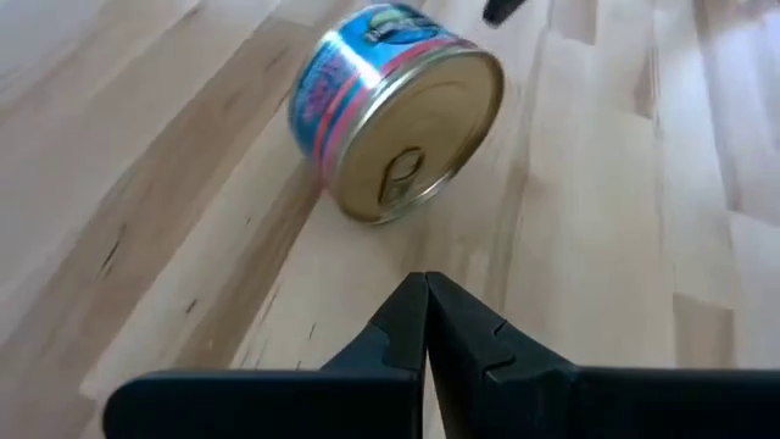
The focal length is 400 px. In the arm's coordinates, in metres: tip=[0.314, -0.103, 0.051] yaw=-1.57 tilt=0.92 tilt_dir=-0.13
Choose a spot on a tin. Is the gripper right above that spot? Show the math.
Tin: pixel (399, 90)
Spot straight below the gripper: (391, 350)
Error right in the picture ≈ -0.011 m, after correcting for the viewing angle (in raw pixels, the point is right of the landing spot)
Error up in the picture ≈ 0.061 m
Picture right, in the arm's axes = (cos(yaw), sin(yaw)) = (cos(-1.57), sin(-1.57)) = (0.001, -1.000)
Picture up, in the arm's axes = (-sin(yaw), cos(yaw)) = (1.000, 0.001)
Move = error right × picture right + error up × picture up = -0.011 × (0.001, -1.000) + 0.061 × (1.000, 0.001) = (0.061, 0.011) m
Goal = tip + move = (0.314, -0.103) + (0.061, 0.011) = (0.375, -0.092) m
Length of the move = √(0.061² + 0.011²) = 0.062 m
Lined up (within 0.02 m)? 0.062 ≥ 0.02, so no
